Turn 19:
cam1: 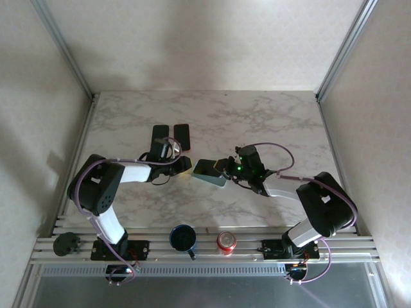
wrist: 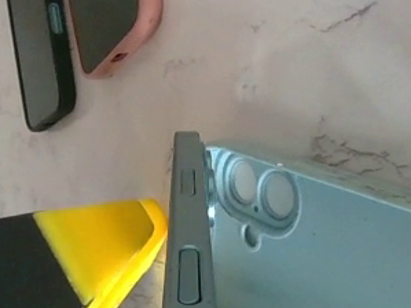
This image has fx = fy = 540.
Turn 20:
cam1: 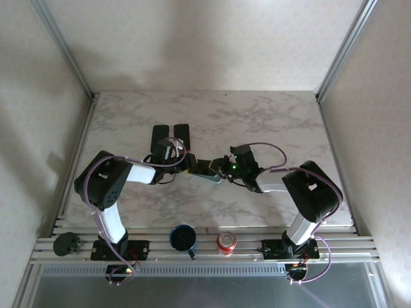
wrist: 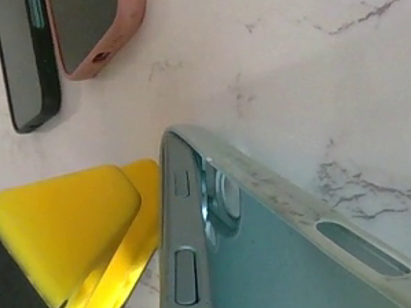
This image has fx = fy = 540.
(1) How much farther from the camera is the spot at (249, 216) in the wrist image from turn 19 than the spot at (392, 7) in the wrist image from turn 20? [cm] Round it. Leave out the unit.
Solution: 8
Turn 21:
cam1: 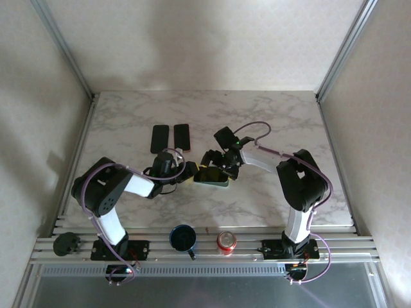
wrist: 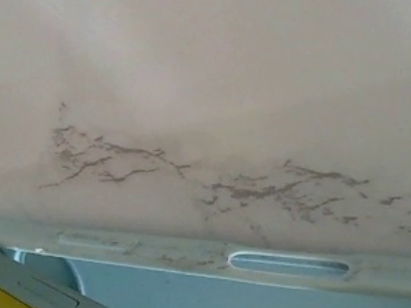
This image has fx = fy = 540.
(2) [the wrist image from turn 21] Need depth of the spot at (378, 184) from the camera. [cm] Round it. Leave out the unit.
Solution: 10
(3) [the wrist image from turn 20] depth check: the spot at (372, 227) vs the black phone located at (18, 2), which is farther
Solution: black phone located at (18, 2)
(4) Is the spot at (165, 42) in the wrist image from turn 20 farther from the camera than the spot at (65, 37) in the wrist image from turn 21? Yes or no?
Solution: yes
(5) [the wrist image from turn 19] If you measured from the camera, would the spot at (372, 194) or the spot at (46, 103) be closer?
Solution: spot at (372, 194)
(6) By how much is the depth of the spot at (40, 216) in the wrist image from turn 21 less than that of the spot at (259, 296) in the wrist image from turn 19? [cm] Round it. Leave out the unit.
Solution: 6
